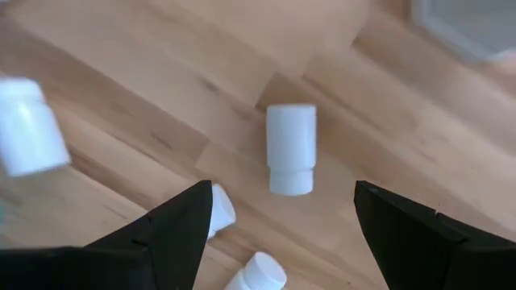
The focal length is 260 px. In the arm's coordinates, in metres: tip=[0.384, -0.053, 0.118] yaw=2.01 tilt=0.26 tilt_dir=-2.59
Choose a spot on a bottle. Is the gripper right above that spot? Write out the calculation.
Bottle: pixel (291, 118)
Spot straight below the gripper: (280, 156)
Offset right in the image ≈ 0.008 m
Offset up in the image ≈ 0.031 m
Image right, in the arm's axes = (cos(yaw), sin(yaw)) = (cos(2.01), sin(2.01)) = (-0.425, 0.905)
Image up, in the arm's axes = (-sin(yaw), cos(yaw)) = (-0.905, -0.425)
Move = offset right × image right + offset up × image up = 0.008 × (-0.425, 0.905) + 0.031 × (-0.905, -0.425) = (-0.031, -0.006) m
Target = tip + move = (0.384, -0.053) + (-0.031, -0.006) = (0.353, -0.059) m
Distance to move = √((-0.031)² + (-0.006)²) = 0.032 m
Lined up (within 0.02 m)? 0.032 ≥ 0.02, so no
